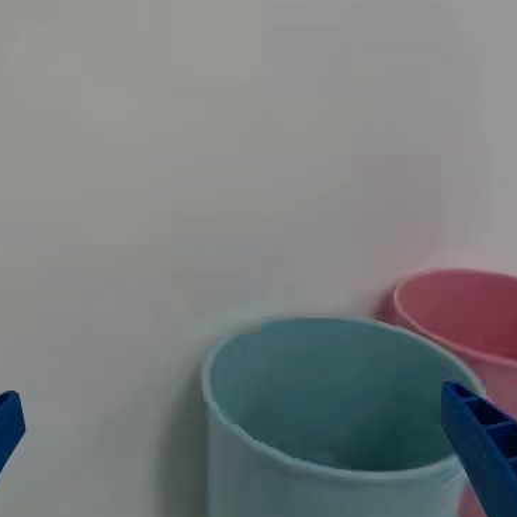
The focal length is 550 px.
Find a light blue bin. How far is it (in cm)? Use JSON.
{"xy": [333, 486], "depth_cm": 26.5}
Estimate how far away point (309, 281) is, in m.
0.413
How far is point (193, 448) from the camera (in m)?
0.398
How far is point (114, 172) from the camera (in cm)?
30.4
